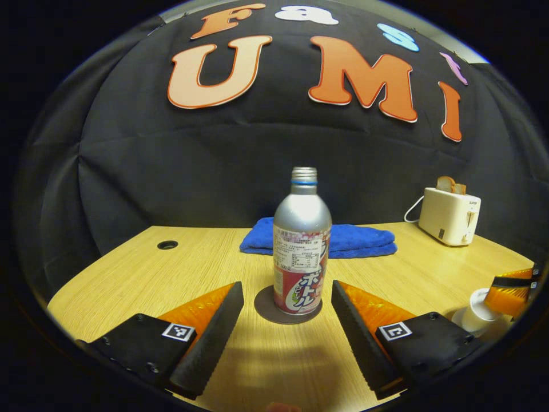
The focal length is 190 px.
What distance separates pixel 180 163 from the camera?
0.416m

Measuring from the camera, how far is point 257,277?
0.276m

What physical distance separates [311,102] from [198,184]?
0.367 meters

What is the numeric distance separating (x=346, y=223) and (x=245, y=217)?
0.968 feet

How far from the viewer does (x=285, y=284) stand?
0.173m

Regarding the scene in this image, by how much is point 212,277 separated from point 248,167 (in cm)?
29.8

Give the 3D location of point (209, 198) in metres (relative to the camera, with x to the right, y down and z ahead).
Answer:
(-0.174, -0.022, 0.465)

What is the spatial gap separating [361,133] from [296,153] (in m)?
0.186

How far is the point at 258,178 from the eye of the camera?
17.80 inches

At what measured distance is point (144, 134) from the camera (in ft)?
1.197

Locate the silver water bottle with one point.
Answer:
(302, 246)

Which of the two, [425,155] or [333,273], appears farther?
[425,155]

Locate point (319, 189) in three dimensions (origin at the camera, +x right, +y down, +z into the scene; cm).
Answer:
(11.8, -5.0, 46.3)

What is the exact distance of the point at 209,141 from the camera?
15.87 inches

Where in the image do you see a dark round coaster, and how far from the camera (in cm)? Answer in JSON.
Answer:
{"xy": [269, 306], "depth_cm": 19.9}

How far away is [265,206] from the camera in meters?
0.484

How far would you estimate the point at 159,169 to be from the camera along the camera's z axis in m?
0.412

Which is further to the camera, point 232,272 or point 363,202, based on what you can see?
point 363,202

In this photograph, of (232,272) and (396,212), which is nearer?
(232,272)
